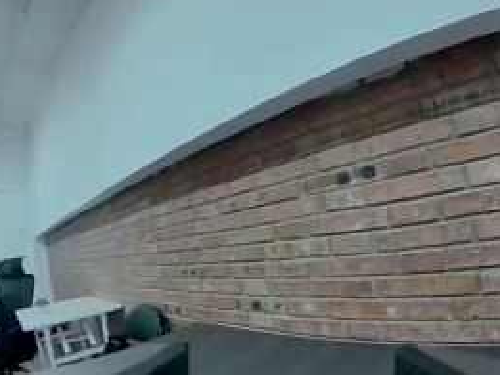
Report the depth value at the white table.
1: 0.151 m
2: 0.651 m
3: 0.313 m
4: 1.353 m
4
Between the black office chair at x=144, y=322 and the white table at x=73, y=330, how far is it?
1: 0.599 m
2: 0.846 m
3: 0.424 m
1
